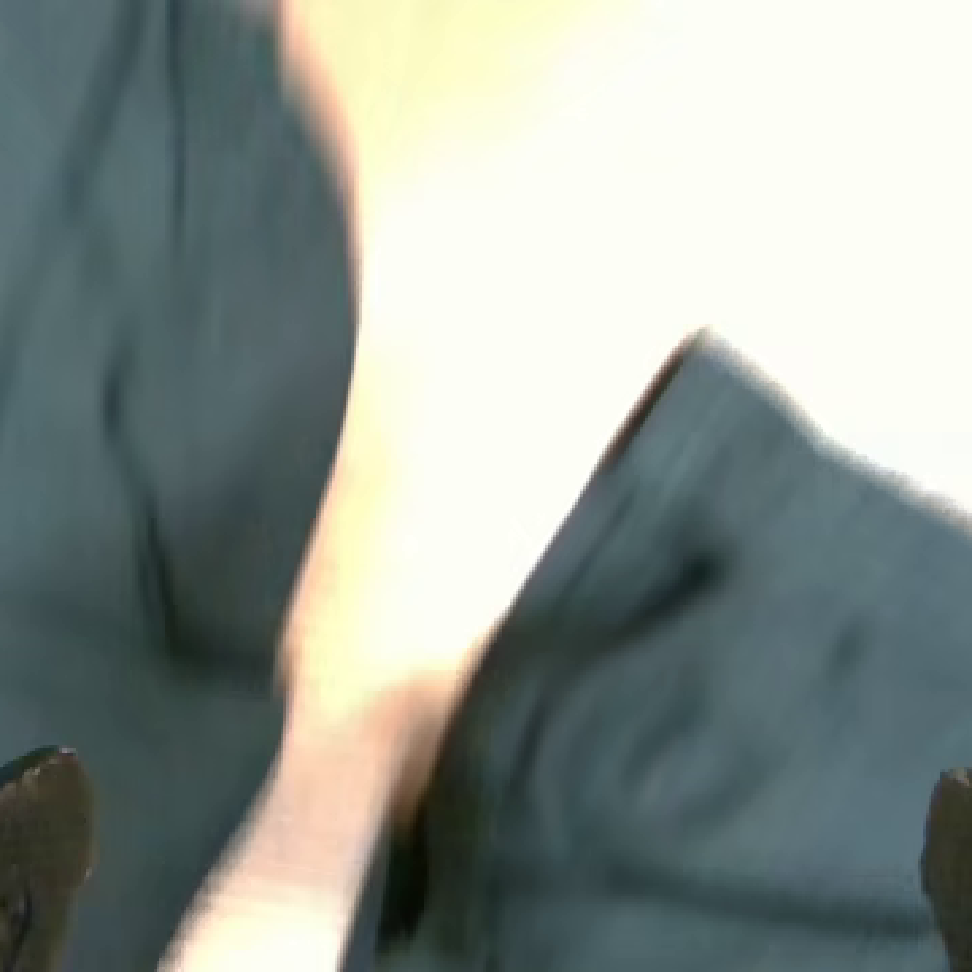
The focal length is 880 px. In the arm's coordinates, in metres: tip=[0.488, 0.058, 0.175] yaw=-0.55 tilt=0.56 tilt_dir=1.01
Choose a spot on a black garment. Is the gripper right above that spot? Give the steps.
Black garment: pixel (14, 395)
Spot straight below the gripper: (502, 659)
Gap right in the image ~ -0.137 m
Gap up in the image ~ 0.073 m
Image right, in the arm's axes = (cos(yaw), sin(yaw)) = (cos(-0.55), sin(-0.55)) = (0.853, -0.523)
Image up, in the arm's axes = (-sin(yaw), cos(yaw)) = (0.523, 0.853)
Move = gap right * image right + gap up * image up = -0.137 * (0.853, -0.523) + 0.073 * (0.523, 0.853) = (-0.079, 0.134) m
New position = tip + move = (0.488, 0.058) + (-0.079, 0.134) = (0.409, 0.192) m
Length of the move = sqrt((-0.079)**2 + 0.134**2) = 0.156 m
Lined up (within 0.02 m)? 0.156 >= 0.02, so no
